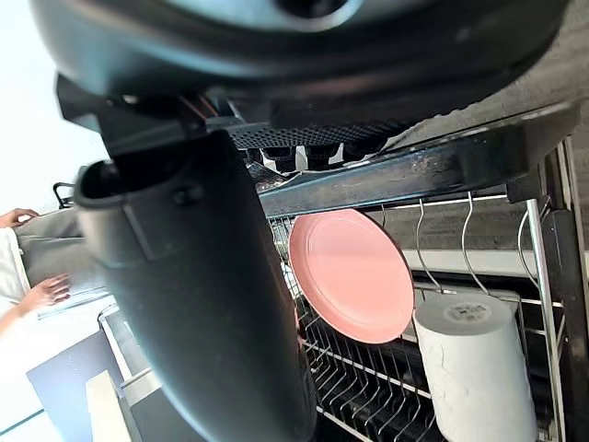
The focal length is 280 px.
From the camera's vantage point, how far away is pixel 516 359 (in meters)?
0.245

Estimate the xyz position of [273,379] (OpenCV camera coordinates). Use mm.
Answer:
(-6, 37, 66)

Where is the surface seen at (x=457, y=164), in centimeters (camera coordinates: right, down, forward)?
(5.4, -2.1, 9.6)

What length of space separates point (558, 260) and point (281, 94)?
7.80 inches

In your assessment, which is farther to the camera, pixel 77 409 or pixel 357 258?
pixel 77 409

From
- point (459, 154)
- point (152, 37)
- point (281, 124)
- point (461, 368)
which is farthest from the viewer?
point (461, 368)

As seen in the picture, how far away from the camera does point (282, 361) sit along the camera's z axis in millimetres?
68

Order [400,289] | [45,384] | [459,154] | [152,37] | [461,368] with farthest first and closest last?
1. [45,384]
2. [400,289]
3. [461,368]
4. [459,154]
5. [152,37]

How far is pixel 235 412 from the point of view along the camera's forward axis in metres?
0.064

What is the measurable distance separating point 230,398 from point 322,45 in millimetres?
72

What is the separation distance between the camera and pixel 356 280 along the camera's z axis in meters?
0.383

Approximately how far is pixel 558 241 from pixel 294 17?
19.7 centimetres

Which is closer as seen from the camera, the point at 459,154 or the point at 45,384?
the point at 459,154

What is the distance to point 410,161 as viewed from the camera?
0.109 metres

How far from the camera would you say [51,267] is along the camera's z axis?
3.497ft

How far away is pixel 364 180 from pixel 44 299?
1309mm

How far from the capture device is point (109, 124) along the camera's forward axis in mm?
49

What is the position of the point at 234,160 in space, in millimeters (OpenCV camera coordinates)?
(-14, -14, 60)

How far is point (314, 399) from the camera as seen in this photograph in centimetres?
8.7

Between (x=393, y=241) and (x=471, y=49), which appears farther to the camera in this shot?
(x=393, y=241)

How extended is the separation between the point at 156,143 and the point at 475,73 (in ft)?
0.197

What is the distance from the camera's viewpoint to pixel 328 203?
0.488ft
